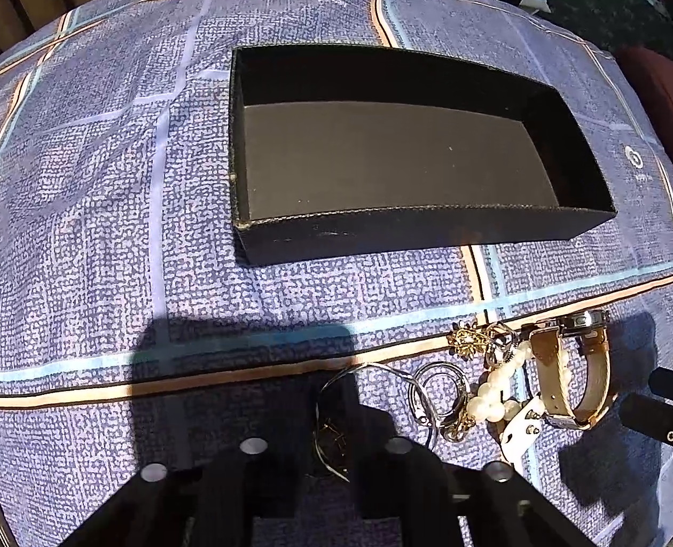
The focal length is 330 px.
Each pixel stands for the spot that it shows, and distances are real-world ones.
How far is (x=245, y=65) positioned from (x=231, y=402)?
150 mm

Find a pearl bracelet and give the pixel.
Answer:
(494, 393)

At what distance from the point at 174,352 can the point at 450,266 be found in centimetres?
12.9

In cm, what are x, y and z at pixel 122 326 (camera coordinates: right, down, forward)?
(-8.9, 2.0, 11.4)

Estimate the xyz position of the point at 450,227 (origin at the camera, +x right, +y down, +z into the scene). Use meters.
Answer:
(0.047, -0.019, 0.130)

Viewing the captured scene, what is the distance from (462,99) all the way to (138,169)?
0.613 feet

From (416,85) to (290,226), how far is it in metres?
0.123

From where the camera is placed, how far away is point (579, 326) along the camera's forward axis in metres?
0.122

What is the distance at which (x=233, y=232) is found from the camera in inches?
5.36

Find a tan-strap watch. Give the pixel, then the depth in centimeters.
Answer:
[580, 366], 14.4 centimeters

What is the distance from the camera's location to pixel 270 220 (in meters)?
0.098

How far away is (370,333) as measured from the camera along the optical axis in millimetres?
133

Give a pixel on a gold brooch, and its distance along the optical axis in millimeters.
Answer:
[470, 338], 138 millimeters

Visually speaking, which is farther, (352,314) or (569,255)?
(569,255)

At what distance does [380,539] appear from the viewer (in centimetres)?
10.2

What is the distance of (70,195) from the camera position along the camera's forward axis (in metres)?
0.126

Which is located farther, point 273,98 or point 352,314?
point 273,98

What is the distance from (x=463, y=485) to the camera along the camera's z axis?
6.5 centimetres

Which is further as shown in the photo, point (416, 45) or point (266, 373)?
point (416, 45)

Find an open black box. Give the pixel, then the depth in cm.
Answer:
(397, 164), 16.2 cm

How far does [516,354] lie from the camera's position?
137 millimetres
